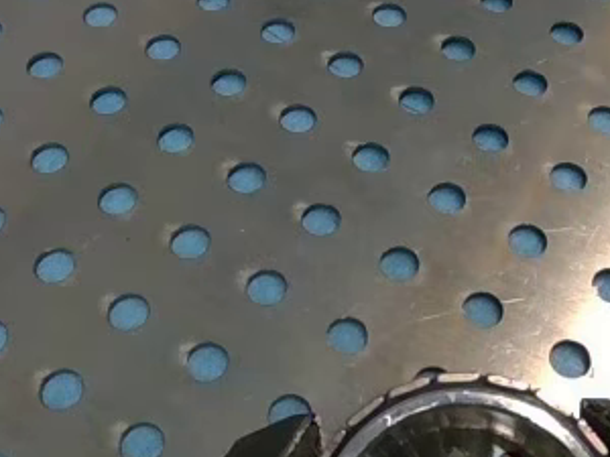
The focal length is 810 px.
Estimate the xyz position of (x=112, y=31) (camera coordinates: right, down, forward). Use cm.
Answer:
(-3.8, -3.9, 17.1)

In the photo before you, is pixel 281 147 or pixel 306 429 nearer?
pixel 306 429

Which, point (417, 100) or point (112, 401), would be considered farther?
point (417, 100)

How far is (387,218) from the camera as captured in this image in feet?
0.46

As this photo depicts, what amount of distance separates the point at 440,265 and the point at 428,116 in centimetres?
3.3

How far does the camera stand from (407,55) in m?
0.16

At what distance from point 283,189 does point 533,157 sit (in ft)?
0.15

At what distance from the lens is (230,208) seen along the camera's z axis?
5.65 inches

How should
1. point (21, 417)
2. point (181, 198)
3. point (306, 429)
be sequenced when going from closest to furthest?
point (306, 429) < point (21, 417) < point (181, 198)

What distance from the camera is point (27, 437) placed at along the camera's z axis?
0.398ft

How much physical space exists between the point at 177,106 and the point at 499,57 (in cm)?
6.3

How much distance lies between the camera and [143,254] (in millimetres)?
139

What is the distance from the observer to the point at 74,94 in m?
0.16

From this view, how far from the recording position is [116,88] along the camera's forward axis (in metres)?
0.16

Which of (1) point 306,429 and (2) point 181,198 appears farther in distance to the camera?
(2) point 181,198

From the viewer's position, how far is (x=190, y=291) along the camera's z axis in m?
0.13

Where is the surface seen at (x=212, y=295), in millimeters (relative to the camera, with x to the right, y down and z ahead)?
(-15, 11, 133)

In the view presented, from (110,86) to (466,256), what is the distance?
77 millimetres

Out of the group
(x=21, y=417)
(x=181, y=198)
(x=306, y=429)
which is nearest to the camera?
(x=306, y=429)

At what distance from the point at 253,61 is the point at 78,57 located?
0.04 m

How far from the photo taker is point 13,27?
0.17m

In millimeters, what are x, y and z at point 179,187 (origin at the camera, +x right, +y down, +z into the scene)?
(-22, -7, 147)
